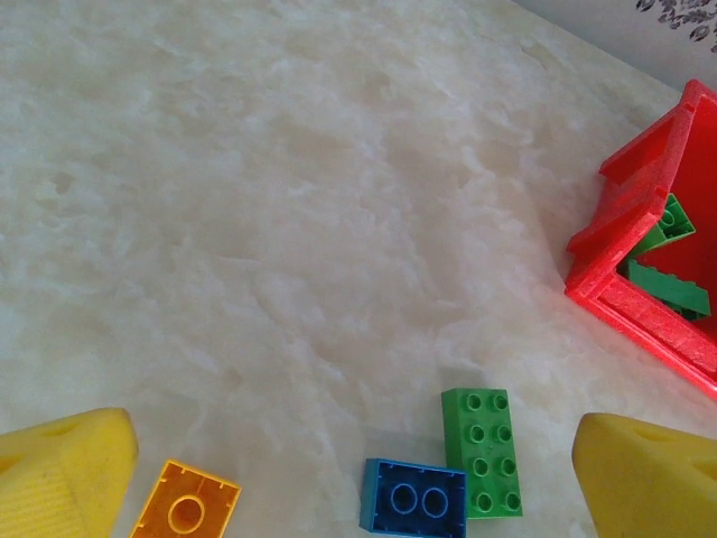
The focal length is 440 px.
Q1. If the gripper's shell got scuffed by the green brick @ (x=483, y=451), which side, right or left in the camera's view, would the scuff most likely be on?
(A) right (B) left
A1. (A)

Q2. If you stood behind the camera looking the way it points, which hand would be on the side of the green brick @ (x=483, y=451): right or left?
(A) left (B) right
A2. (B)

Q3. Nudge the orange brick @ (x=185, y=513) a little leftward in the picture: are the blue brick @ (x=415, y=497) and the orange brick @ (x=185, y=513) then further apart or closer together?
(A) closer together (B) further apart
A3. (B)

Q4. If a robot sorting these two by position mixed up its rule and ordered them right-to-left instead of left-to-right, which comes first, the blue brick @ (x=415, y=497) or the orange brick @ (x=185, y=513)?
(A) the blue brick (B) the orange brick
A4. (A)

